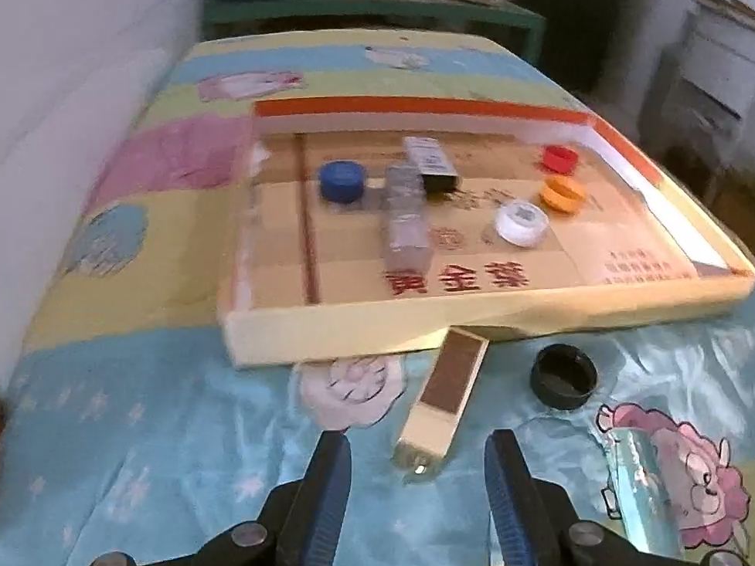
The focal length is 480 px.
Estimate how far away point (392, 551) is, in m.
0.147
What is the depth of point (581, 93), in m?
2.142
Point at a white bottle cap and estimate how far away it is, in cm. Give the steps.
Location: (518, 222)
Endpoints: (498, 211), (543, 234)
Apparent size = √((543 - 498)² + (234 - 211)²) = 51 px
Actual size ≈ 2.9 cm
Depth = focal length · actual size / apparent size = 480 · 2.9 / 51 = 27.3 cm
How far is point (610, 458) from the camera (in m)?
0.178
